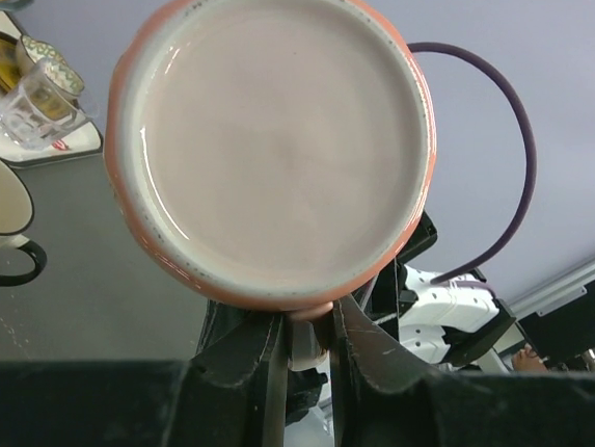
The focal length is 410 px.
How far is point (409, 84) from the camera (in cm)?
8.6
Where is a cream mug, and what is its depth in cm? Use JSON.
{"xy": [271, 147], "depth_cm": 8.4}
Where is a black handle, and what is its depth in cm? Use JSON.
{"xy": [35, 253], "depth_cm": 32.7}
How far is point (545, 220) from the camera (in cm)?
80.1
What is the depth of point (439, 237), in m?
0.819
